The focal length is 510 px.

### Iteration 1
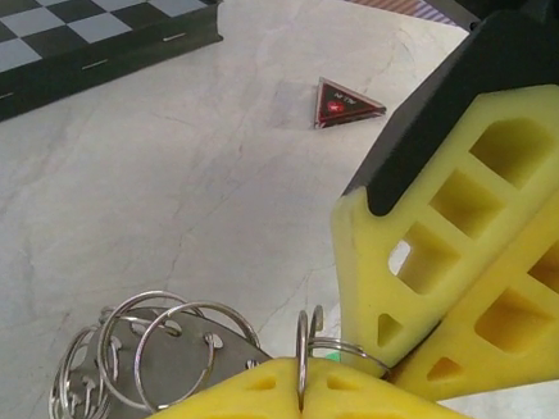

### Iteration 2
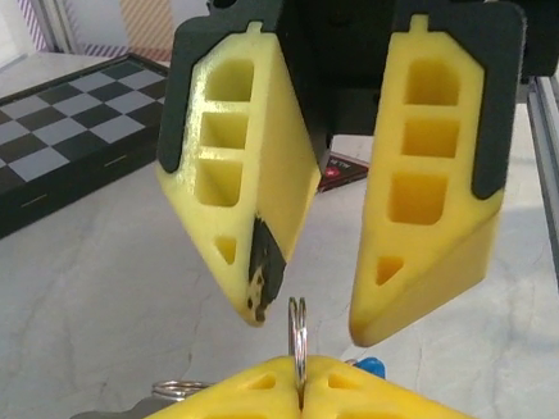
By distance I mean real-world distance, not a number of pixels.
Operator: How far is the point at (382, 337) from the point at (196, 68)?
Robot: In the real scene, the point at (382, 337) and the point at (196, 68) are separated by 7.3 centimetres, point to point.
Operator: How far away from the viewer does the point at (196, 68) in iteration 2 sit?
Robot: The point at (196, 68) in iteration 2 lies at roughly 11.7 centimetres from the camera.
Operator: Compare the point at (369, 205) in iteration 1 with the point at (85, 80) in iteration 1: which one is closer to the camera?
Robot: Of the point at (85, 80) in iteration 1 and the point at (369, 205) in iteration 1, the one nearer the lens is the point at (369, 205) in iteration 1.
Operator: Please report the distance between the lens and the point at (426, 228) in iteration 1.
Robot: The point at (426, 228) in iteration 1 is at a depth of 8.4 centimetres.
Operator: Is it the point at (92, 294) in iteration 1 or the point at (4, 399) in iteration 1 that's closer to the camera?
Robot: Of the point at (92, 294) in iteration 1 and the point at (4, 399) in iteration 1, the one in front from the camera's view is the point at (4, 399) in iteration 1.
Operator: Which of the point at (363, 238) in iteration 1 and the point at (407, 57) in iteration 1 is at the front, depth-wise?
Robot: Looking at the point at (363, 238) in iteration 1 and the point at (407, 57) in iteration 1, the camera sits closer to the point at (363, 238) in iteration 1.
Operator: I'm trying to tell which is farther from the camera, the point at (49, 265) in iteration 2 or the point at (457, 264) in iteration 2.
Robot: Between the point at (49, 265) in iteration 2 and the point at (457, 264) in iteration 2, the more distant from the lens is the point at (49, 265) in iteration 2.
